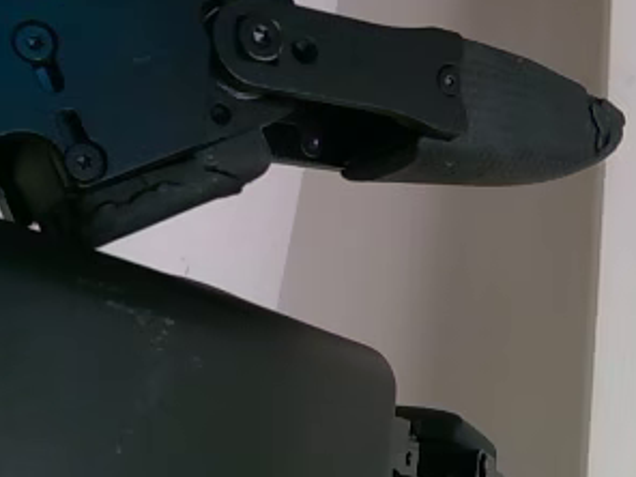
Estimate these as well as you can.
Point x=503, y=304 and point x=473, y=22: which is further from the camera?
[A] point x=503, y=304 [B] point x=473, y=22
B
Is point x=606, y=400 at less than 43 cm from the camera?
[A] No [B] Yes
A
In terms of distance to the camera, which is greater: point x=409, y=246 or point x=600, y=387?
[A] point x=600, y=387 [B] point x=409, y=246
B
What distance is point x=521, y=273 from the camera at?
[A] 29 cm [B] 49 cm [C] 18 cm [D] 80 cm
D
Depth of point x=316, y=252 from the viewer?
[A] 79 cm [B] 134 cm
A
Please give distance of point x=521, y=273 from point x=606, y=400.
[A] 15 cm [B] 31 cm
A
